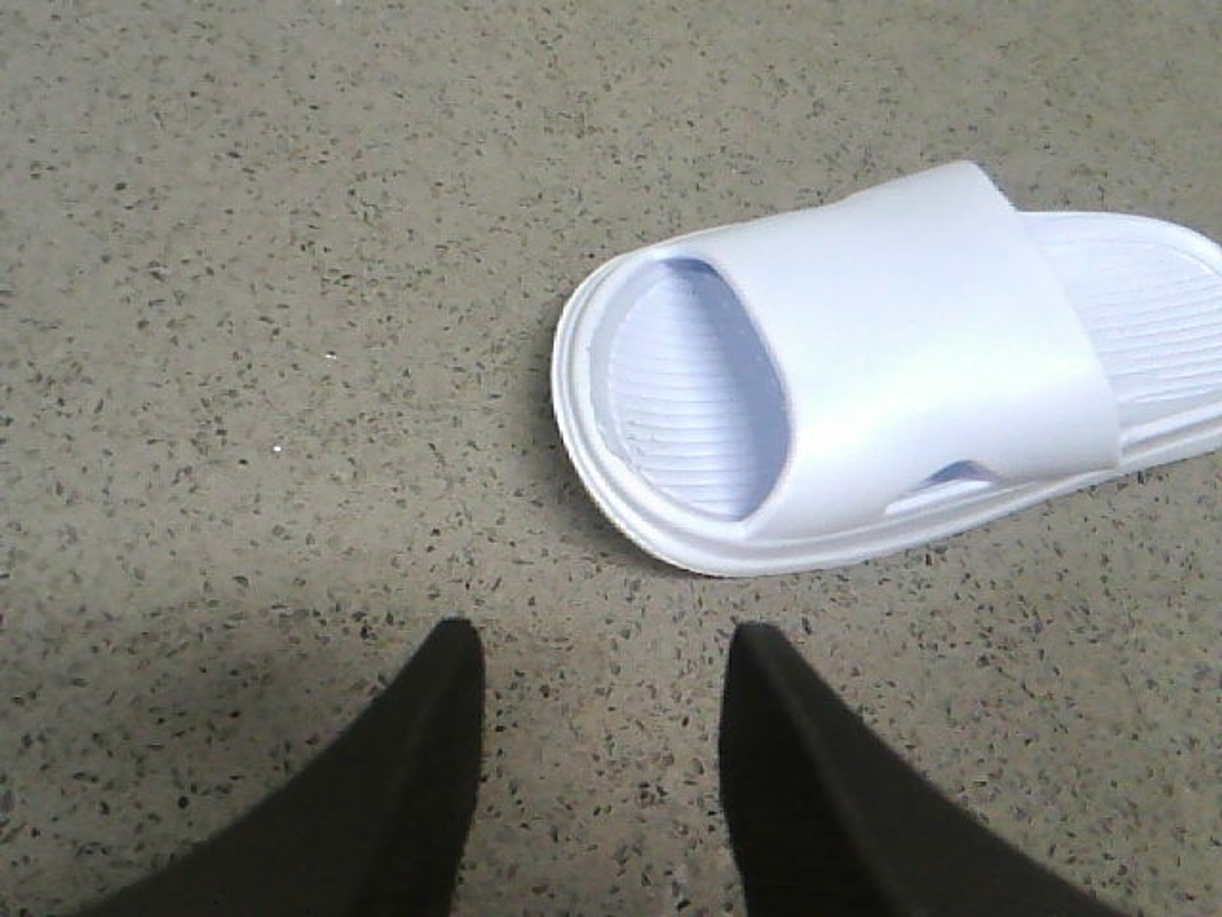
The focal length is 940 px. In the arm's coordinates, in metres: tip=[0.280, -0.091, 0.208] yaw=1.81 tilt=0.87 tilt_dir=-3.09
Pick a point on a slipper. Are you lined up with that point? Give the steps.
Slipper: at (871, 373)
Going straight down, the gripper lands at: (488, 784)
Offset right in the picture ≈ 0.075 m
Offset up in the picture ≈ 0.089 m
Picture right, in the arm's axes = (cos(yaw), sin(yaw)) = (cos(1.81), sin(1.81)) = (-0.237, 0.972)
Picture up, in the arm's axes = (-sin(yaw), cos(yaw)) = (-0.972, -0.237)
Move = offset right · picture right + offset up · picture up = 0.075 · (-0.237, 0.972) + 0.089 · (-0.972, -0.237) = (-0.104, 0.052) m
Goal = tip + move = (0.280, -0.091) + (-0.104, 0.052) = (0.176, -0.039) m
Distance to move = √((-0.104)² + 0.052²) = 0.116 m
Lined up (within 0.02 m)? 0.116 ≥ 0.02, so no
